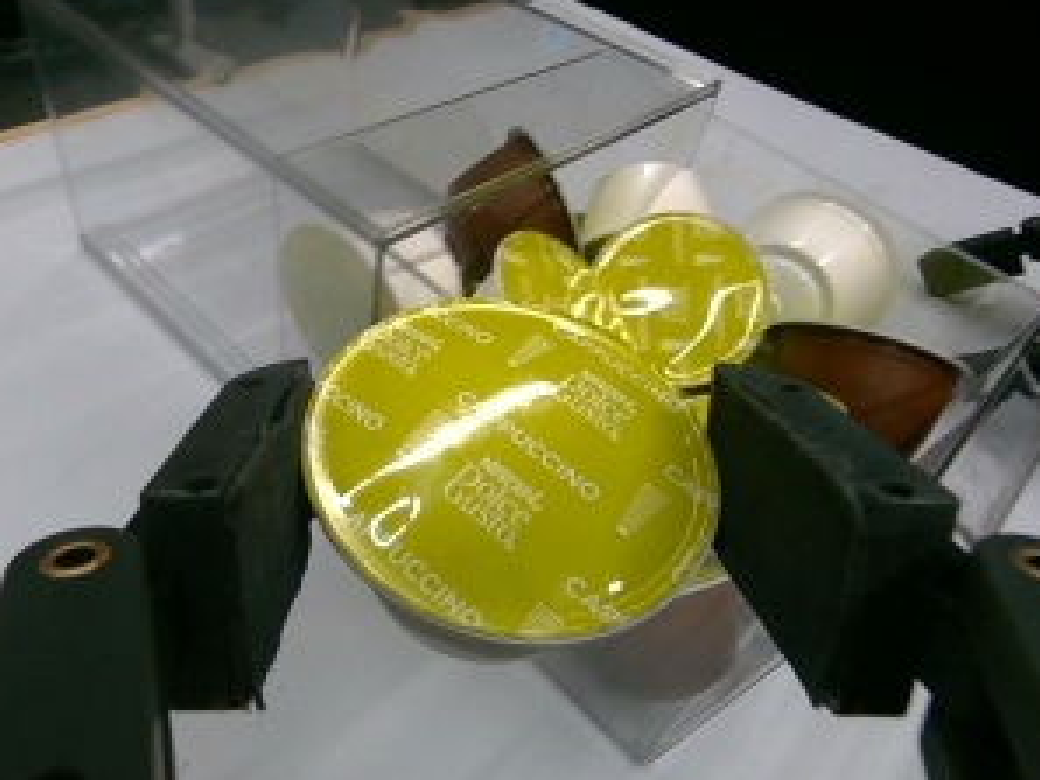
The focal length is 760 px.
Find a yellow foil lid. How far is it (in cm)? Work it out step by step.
Location: (512, 470)
Edges: (306, 470), (712, 470)
Size in the image = 712 - 306 = 406 px
Actual size ~ 5.0 cm
Distance from the camera = focal length * actual size / size in the image = 760 * 5.0 / 406 = 9.4 cm
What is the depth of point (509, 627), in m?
0.080
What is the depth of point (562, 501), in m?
0.089
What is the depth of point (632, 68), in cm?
34.4
